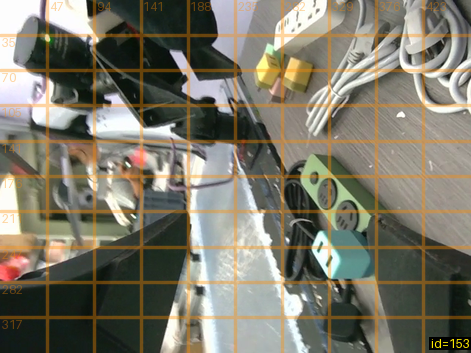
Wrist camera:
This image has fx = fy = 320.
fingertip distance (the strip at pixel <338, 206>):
20 centimetres.
